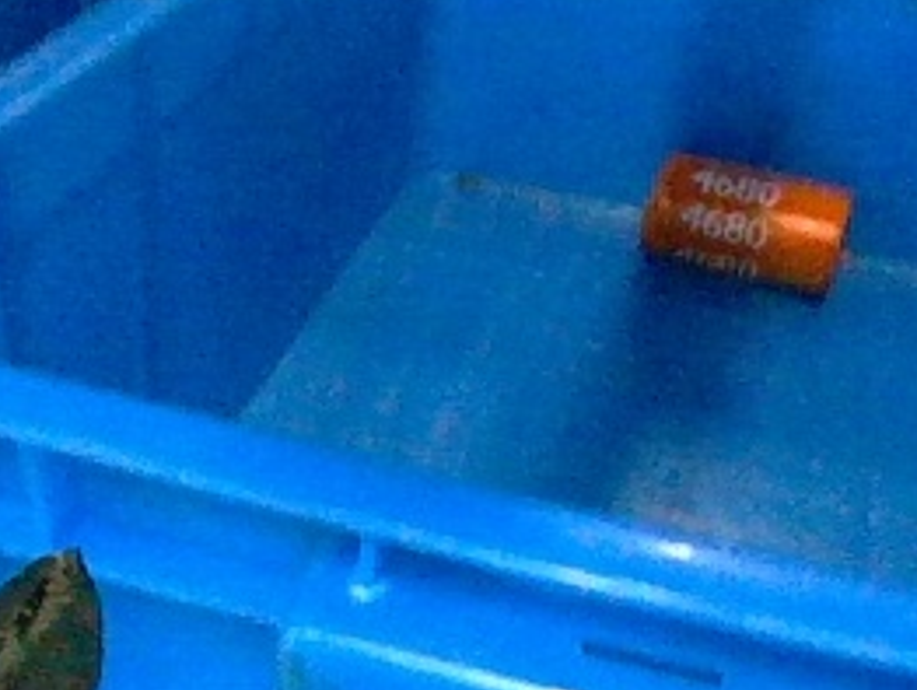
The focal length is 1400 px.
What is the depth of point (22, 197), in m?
0.298
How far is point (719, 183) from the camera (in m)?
0.570
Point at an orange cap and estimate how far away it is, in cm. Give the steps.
Position in the image: (733, 218)
Edge pixels: (650, 201), (841, 245)
Span in pixels = √((841 − 650)² + (245 − 201)²) = 196 px
True span ≈ 7.8 cm
Depth = focal length × true span ÷ span in pixels = 1400 × 7.8 ÷ 196 = 55.7 cm
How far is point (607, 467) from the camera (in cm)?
48.1
